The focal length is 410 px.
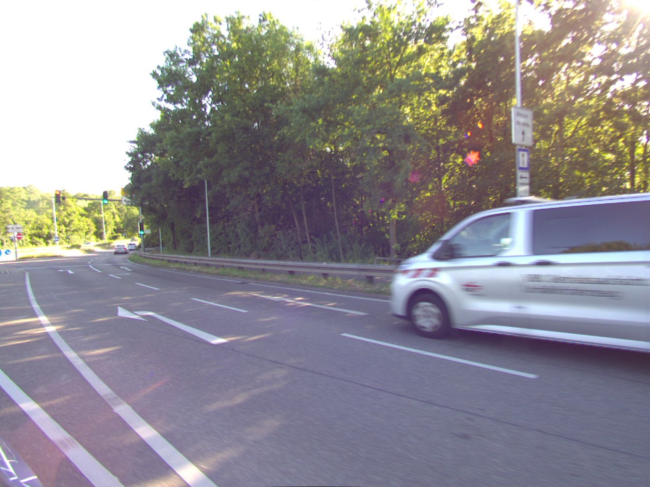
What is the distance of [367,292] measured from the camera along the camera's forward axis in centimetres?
1105

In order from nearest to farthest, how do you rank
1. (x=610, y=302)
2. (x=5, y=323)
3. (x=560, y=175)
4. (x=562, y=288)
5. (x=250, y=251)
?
(x=610, y=302)
(x=562, y=288)
(x=5, y=323)
(x=560, y=175)
(x=250, y=251)

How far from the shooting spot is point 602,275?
4.54m

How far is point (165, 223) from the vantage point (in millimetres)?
39513

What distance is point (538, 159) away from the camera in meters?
12.0

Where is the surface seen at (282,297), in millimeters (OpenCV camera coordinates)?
(-1169, 1446, 11090)

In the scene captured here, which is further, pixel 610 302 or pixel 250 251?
pixel 250 251

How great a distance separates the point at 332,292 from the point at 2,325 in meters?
7.70

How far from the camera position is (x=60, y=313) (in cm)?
896

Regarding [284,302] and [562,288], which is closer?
[562,288]

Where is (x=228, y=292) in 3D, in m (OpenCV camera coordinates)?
(-2.94, 1.46, 12.26)

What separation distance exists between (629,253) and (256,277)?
42.0 ft

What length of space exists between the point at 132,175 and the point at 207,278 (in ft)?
58.8

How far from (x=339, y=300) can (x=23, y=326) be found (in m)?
6.64

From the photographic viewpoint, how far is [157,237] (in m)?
59.1

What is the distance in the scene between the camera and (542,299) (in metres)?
4.98

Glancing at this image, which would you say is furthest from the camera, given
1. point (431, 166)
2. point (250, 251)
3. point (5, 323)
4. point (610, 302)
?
point (250, 251)

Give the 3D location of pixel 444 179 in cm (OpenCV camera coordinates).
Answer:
(493, -260, 1694)

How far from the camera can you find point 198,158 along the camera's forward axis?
19.6 m

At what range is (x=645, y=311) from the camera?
4290 mm

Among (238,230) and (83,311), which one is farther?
(238,230)

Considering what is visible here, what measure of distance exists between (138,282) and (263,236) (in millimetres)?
7705

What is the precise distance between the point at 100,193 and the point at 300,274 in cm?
2934
